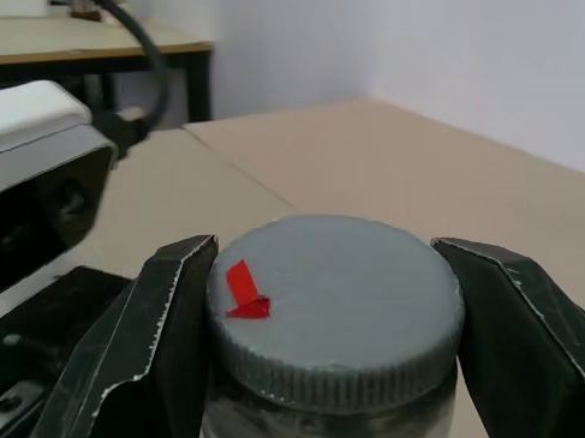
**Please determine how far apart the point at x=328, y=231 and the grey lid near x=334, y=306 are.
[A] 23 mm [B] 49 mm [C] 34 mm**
A

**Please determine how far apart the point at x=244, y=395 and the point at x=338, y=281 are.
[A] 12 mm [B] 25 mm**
B

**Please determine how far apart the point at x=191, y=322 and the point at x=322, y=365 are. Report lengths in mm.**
23 mm

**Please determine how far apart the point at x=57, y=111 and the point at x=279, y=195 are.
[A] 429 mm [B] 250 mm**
A

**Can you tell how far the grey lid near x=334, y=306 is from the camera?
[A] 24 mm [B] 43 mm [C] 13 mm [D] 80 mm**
D

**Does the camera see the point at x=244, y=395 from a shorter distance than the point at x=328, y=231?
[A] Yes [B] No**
A

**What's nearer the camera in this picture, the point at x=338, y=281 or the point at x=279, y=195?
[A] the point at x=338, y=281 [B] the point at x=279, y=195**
A

